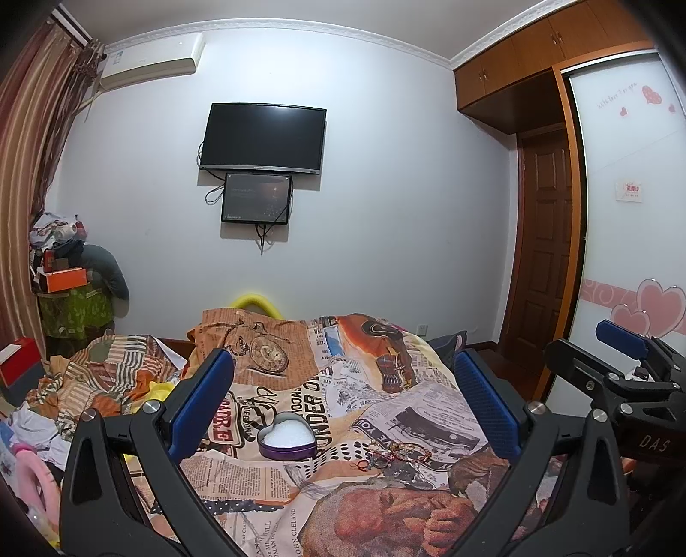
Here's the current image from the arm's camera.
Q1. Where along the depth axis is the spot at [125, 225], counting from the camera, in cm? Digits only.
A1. 123.9

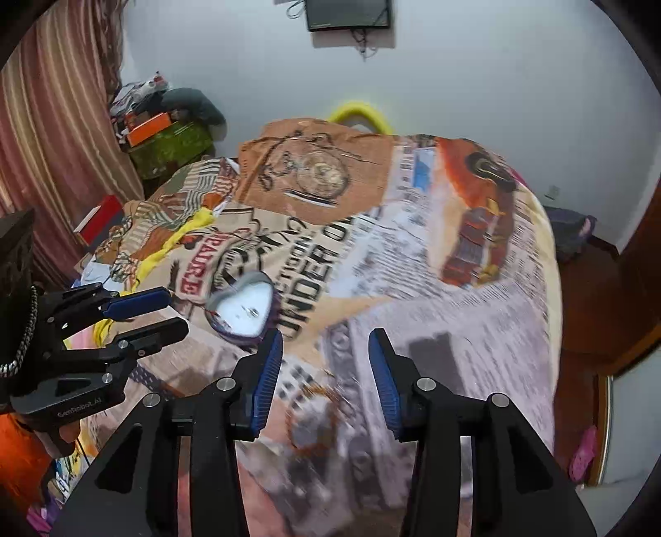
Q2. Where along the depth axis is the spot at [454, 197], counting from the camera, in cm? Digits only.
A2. 49.0

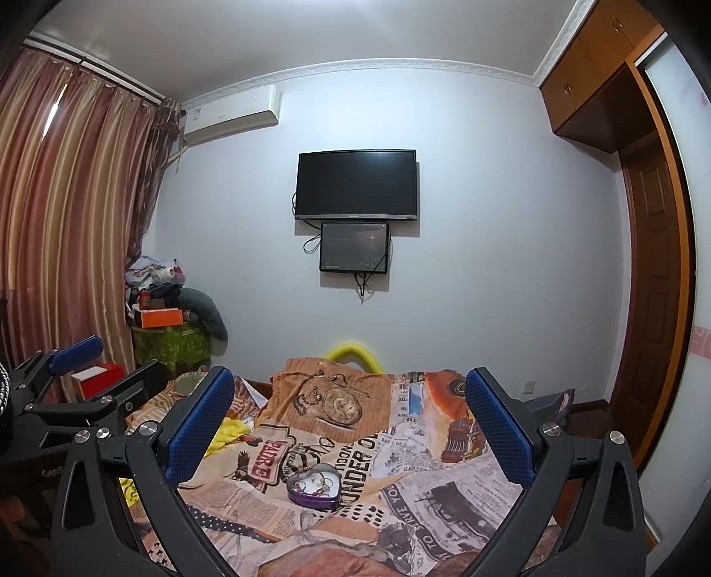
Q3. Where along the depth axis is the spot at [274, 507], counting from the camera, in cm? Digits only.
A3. 35.1

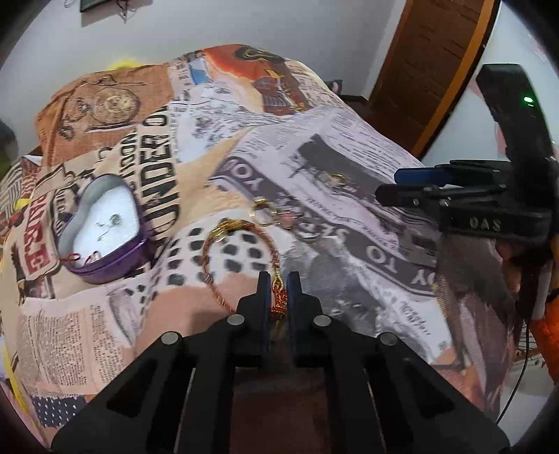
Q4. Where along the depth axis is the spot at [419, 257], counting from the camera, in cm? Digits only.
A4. 14.2

